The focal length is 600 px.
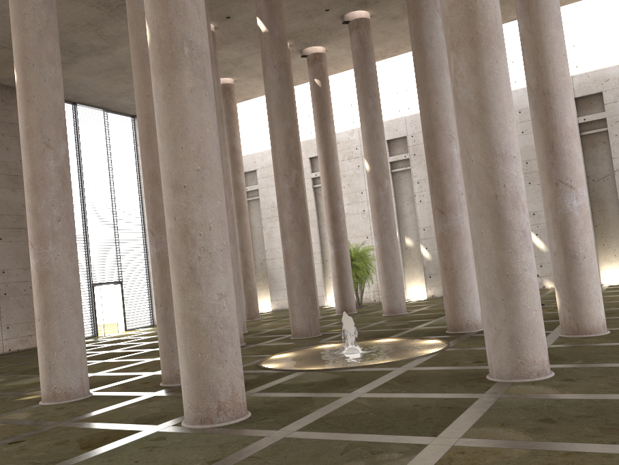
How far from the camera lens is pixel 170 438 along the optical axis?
277 inches

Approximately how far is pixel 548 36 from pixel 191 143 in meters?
7.63

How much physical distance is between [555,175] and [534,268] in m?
3.91

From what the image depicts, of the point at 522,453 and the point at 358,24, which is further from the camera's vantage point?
the point at 358,24

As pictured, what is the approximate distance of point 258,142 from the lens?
31.4 meters

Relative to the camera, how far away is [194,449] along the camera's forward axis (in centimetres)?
641

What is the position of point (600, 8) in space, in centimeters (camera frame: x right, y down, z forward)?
(1128, -868, 2362)

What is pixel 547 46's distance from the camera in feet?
37.8

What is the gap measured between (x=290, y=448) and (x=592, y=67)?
22.5 metres

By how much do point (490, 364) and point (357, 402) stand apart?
77.7 inches

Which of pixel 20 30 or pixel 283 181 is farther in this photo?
pixel 283 181

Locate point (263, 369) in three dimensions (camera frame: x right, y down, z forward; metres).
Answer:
(-0.88, 2.61, 11.48)

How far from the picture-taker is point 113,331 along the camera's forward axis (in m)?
28.8

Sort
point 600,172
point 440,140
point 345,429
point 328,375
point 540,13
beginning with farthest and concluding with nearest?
point 600,172
point 440,140
point 540,13
point 328,375
point 345,429

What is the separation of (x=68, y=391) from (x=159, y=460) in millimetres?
4919

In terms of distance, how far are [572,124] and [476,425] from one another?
24.2ft

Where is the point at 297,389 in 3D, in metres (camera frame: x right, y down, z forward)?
(-0.18, 2.37, 9.13)

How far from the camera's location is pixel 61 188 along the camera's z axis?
10647mm

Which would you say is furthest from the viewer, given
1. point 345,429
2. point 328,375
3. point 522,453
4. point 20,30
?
point 20,30

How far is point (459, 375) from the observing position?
8804mm

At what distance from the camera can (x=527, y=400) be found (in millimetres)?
6951

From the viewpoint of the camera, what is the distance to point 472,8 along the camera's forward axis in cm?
832

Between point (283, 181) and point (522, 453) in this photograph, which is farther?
point (283, 181)
